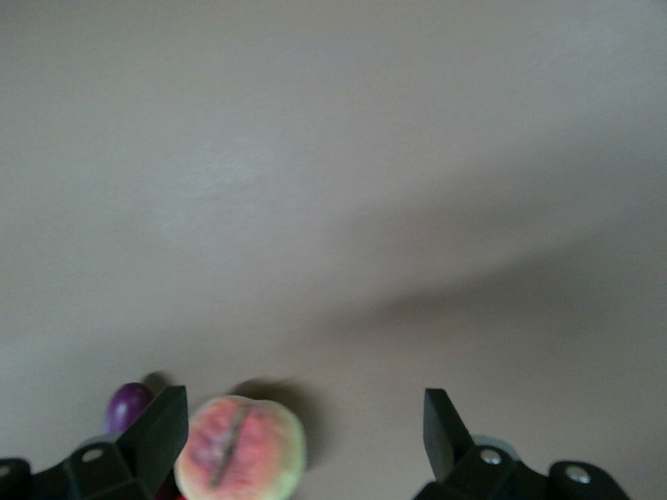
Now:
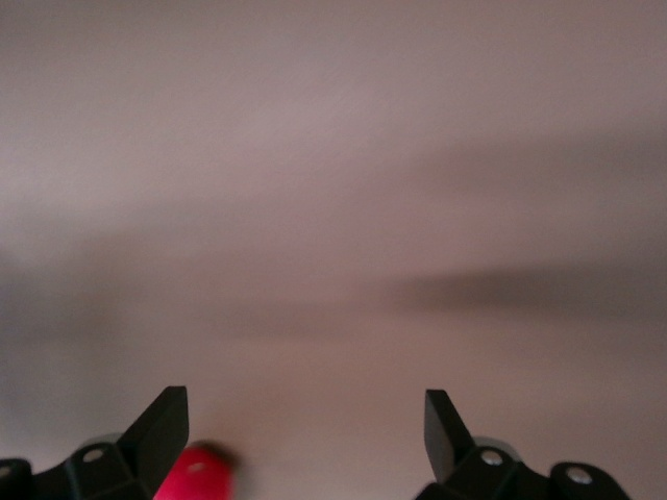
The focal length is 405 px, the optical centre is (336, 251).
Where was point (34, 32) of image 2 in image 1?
out of view
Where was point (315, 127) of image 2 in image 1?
[267, 53]
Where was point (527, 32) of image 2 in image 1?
out of view
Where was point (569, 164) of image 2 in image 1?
[526, 17]
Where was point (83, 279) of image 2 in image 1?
[24, 314]
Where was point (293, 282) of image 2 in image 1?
[279, 231]
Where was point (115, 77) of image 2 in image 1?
[33, 60]
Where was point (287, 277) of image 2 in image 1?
[271, 228]
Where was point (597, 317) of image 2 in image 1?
[600, 163]
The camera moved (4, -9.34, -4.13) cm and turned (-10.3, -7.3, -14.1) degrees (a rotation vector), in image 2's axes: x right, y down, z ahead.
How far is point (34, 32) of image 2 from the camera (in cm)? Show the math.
In image 1: out of view, so can't triangulate
Depth ~ 32.7 cm
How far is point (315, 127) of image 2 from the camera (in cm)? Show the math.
In image 1: (267, 53)
Lens distortion: small
Without the rotation = (267, 53) rotated by (10.3, 7.3, 14.1) degrees = (379, -51)
Disparity in y = -51 - 127 = -178 px
Pixels from centre = -51 - 251 = -302 px
Depth = (focal length * move down - pixels from centre * move ahead) / disparity = (405 * (-9.34) - (-302) * (-4.13)) / (-178) = (-3782.7 - 1247.26) / (-178) = -5029.96 / (-178) = 28.3 cm
